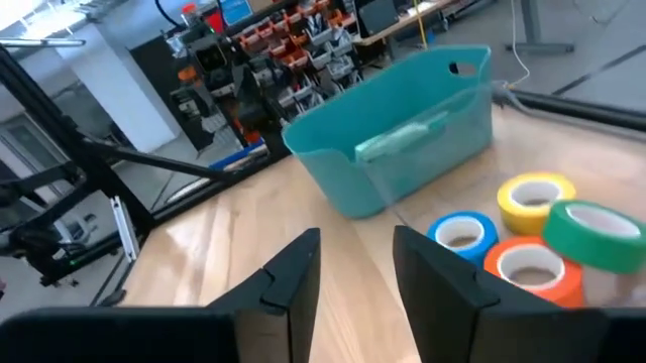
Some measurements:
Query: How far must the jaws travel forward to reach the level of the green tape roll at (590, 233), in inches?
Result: 3.8 inches
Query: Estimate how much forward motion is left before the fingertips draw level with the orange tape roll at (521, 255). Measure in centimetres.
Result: 13.0 centimetres
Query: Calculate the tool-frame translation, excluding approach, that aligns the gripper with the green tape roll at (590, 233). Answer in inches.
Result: right 6.6 inches / down 2.0 inches
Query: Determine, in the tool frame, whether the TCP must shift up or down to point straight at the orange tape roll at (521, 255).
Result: down
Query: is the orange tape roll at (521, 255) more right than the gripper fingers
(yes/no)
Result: yes
